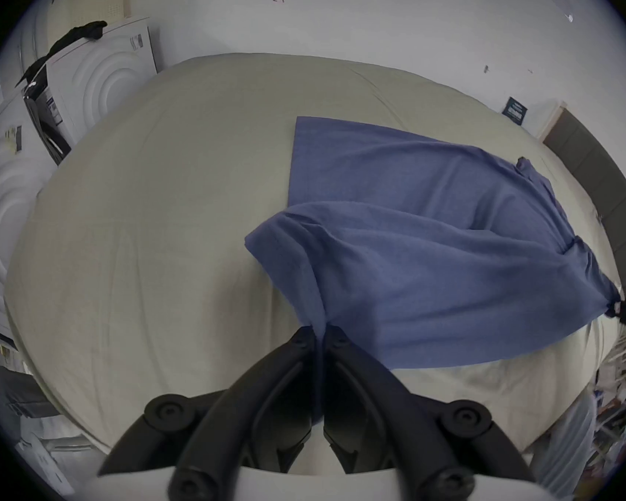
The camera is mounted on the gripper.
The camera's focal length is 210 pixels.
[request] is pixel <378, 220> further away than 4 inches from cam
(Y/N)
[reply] Y.
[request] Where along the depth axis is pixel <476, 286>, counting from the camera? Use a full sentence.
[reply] Pixel <476, 286> lies at roughly 6.4 inches from the camera.
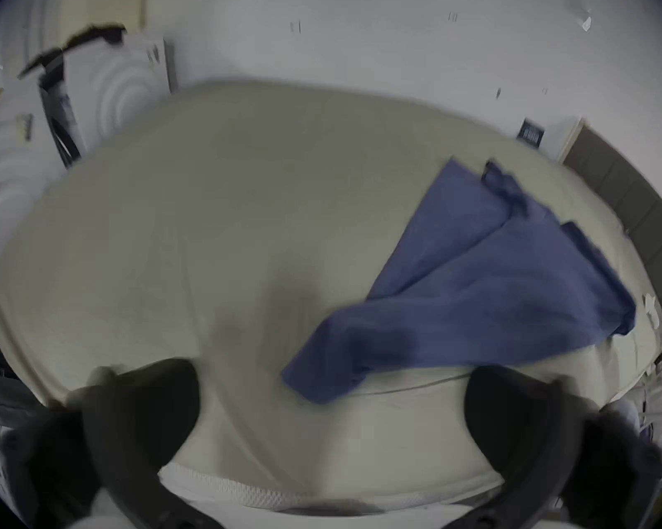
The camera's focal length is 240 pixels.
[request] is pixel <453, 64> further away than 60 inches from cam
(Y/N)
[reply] N.
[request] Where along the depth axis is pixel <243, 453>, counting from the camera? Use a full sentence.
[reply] Pixel <243, 453> lies at roughly 4.6 inches from the camera.
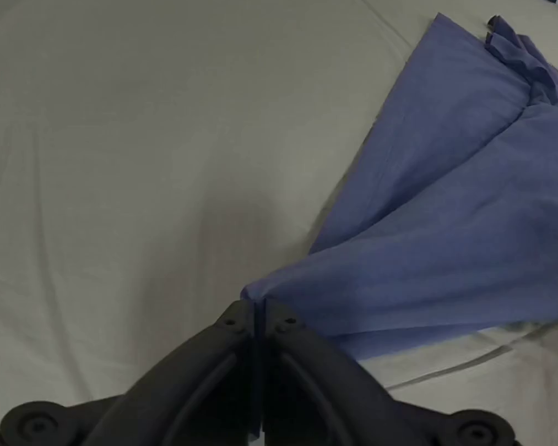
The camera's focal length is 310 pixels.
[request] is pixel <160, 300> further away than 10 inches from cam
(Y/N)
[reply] N.
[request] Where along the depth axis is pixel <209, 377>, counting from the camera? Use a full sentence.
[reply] Pixel <209, 377> lies at roughly 2.9 inches from the camera.
